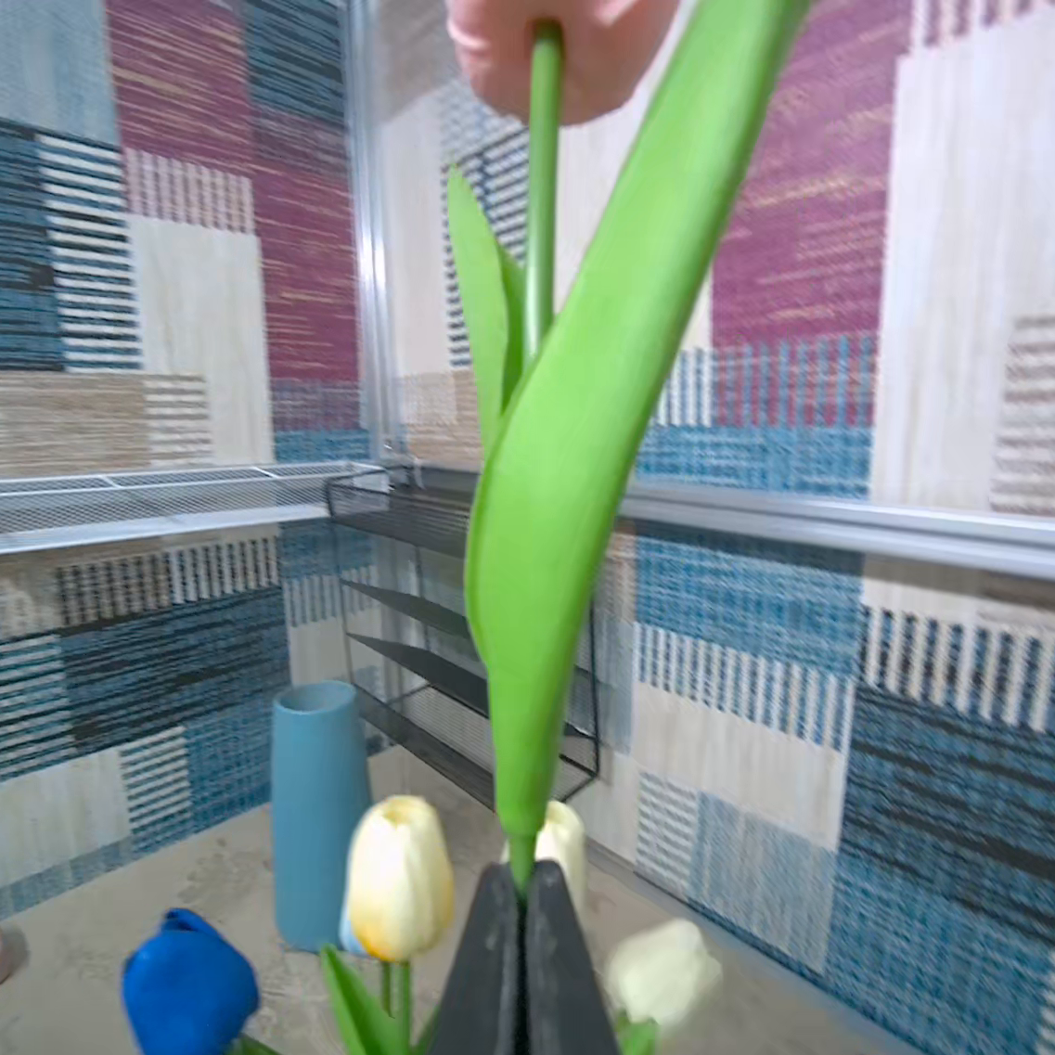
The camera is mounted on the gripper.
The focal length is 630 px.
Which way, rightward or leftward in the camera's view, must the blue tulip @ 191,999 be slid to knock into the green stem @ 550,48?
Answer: rightward
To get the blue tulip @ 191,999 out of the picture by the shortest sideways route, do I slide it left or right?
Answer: left
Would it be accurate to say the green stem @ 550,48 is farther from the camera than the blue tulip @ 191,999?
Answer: no
